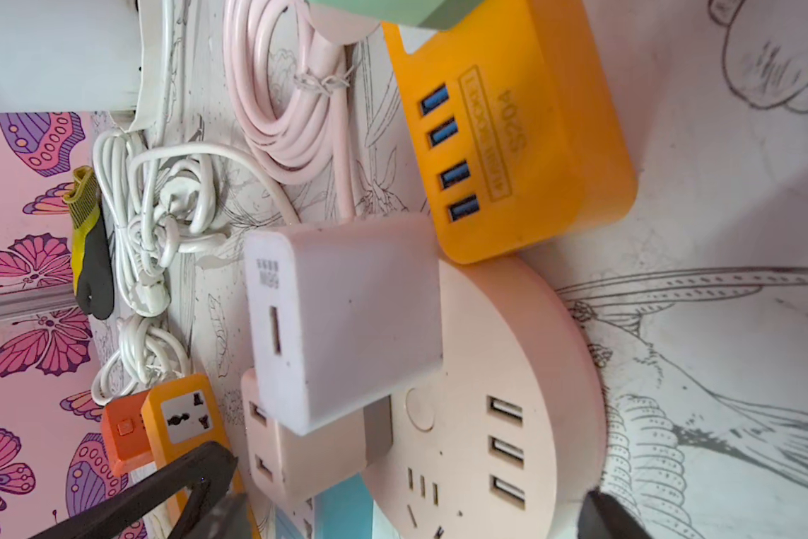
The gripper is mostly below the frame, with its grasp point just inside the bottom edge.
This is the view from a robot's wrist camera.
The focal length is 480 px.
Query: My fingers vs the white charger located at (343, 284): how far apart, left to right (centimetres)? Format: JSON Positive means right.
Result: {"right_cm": -1.9}
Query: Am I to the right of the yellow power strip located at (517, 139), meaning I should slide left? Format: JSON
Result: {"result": false}
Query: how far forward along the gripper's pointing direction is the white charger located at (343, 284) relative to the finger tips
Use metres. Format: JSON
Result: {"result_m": 0.047}
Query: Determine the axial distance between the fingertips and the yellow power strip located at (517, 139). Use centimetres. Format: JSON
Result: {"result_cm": 6.0}
